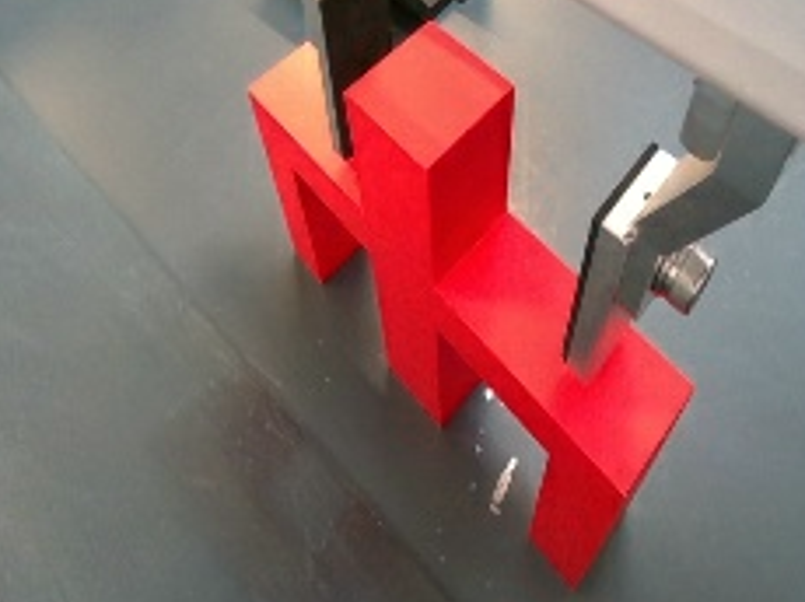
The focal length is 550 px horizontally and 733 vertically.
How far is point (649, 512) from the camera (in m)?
0.190
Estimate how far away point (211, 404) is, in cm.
18.3
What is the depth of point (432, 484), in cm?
19.8
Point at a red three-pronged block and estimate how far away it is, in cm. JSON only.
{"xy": [467, 295], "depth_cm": 14.8}
